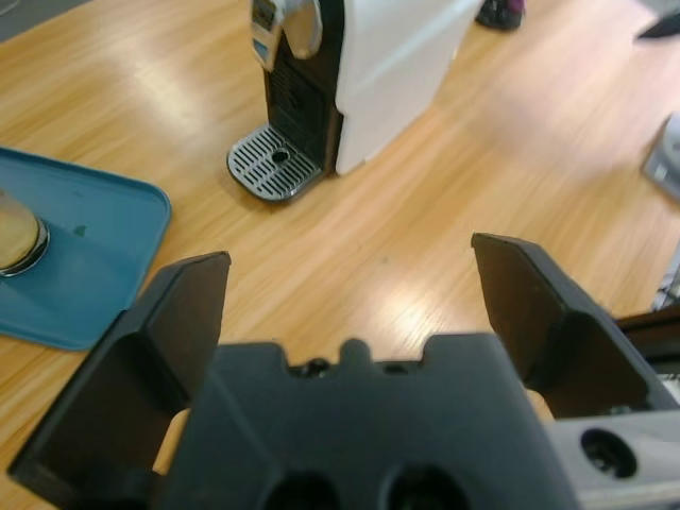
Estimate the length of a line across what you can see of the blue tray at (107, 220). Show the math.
Real size ≈ 17.5 cm
Opposite edges: (46, 343), (88, 169)
Size in pixels = √((88 - 46)² + (343 - 169)²) = 179 px
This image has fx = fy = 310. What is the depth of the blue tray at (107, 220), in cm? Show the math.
Distance from the camera = focal length × real size / size in pixels = 310 × 17.5 / 179 = 30.3 cm
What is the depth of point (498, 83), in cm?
47.1
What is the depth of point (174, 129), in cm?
35.7
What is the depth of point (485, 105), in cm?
45.1
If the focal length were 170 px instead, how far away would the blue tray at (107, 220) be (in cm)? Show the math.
Distance from the camera = focal length × real size / size in pixels = 170 × 17.5 / 179 = 16.6 cm
